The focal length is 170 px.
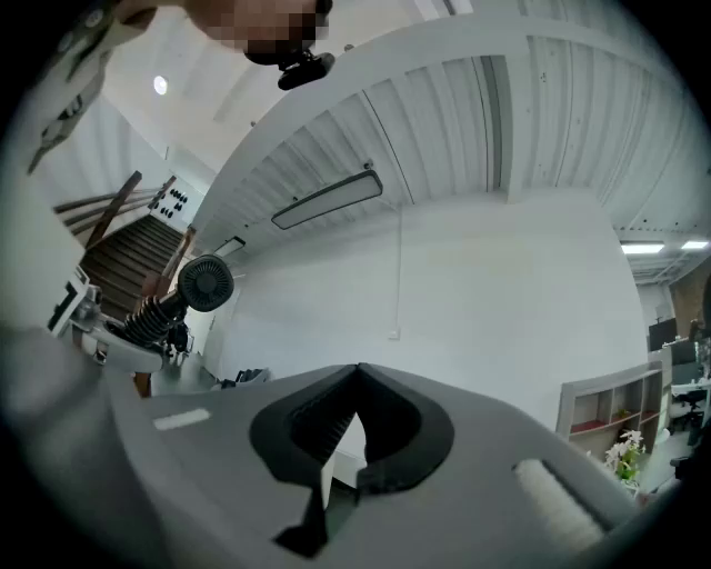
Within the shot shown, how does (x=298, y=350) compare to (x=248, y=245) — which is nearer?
(x=298, y=350)

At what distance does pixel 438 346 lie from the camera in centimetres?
91.8

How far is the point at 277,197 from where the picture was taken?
1.61m

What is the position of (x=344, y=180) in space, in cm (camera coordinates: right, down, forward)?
(-9.4, -68.9, 102.1)

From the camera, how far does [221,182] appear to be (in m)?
1.21

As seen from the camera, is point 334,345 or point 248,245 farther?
point 248,245

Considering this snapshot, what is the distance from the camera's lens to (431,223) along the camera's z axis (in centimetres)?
127.4

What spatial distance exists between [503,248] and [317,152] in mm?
1541

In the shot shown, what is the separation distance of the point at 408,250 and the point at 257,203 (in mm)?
1819

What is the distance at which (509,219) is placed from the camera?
3.089ft

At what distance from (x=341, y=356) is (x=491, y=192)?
5.951 ft

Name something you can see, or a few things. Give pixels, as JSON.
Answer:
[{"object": "dryer", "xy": [179, 292]}]

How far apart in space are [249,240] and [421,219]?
2755 mm

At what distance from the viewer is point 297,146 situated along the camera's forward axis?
3.492ft

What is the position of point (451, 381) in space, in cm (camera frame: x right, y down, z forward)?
(52.2, 55.6, 79.6)

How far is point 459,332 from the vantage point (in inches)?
34.79

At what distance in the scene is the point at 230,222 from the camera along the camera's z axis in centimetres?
213.7

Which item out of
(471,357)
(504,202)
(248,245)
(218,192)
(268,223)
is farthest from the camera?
(248,245)
